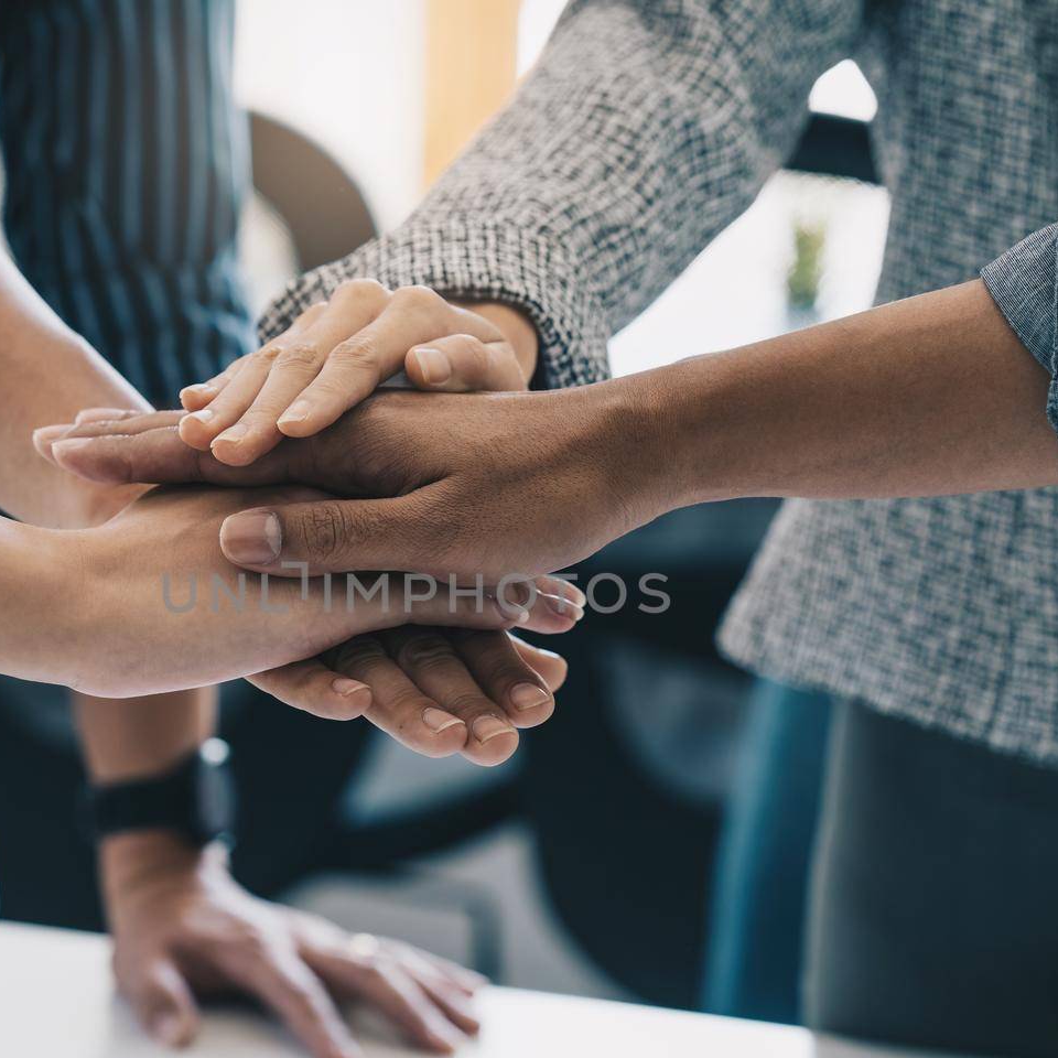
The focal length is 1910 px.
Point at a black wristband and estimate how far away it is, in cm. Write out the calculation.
Pixel: (155, 805)
Edges: (82, 814), (217, 781)
Span in the image = √((217 − 82)² + (814 − 781)²) = 139 px
Real span ≈ 6.3 cm
Distance = focal length × real span ÷ span in the image = 1910 × 6.3 ÷ 139 = 86.6 cm
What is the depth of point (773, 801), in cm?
91.6
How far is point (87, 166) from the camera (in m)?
0.870
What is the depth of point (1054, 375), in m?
0.558
